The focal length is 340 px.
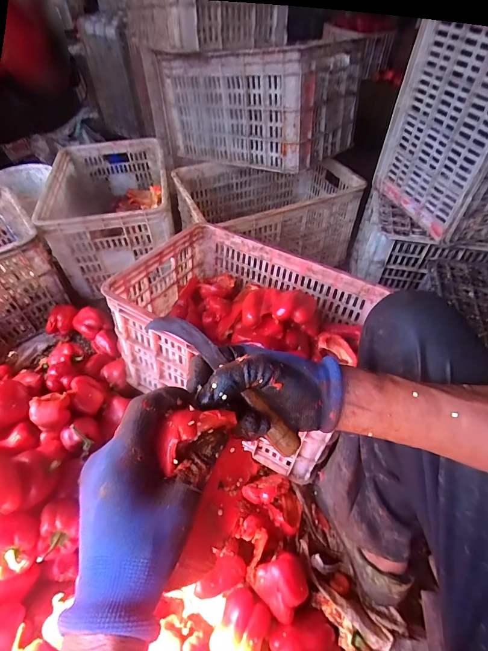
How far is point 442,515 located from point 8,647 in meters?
0.624

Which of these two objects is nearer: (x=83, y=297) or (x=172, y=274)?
(x=172, y=274)

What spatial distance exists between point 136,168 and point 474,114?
1111mm

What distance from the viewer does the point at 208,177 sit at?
3.797 feet

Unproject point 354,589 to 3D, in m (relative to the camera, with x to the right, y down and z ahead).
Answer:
(0.200, 0.477, 0.616)

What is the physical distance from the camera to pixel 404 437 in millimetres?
323

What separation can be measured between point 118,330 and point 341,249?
81.2 cm

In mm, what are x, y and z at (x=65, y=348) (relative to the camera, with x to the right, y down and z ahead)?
(-465, 60, 886)

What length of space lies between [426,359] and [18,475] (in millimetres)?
659

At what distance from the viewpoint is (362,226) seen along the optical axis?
45.20 inches

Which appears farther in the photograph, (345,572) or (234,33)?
(234,33)

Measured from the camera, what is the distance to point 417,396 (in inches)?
12.41

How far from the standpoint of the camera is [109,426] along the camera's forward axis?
2.505ft

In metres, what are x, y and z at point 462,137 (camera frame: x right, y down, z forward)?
(0.421, -0.361, 0.654)

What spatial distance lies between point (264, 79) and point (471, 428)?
915 mm

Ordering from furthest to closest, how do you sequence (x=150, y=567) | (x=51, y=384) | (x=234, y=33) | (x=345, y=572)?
(x=234, y=33) → (x=51, y=384) → (x=345, y=572) → (x=150, y=567)

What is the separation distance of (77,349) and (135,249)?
1.092ft

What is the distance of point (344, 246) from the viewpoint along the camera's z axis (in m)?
1.173

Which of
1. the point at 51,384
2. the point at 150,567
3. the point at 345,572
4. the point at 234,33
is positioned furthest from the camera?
the point at 234,33

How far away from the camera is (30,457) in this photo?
2.002ft

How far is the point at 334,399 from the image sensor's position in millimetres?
314

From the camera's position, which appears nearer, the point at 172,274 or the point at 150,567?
the point at 150,567

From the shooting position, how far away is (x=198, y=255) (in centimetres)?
92.6
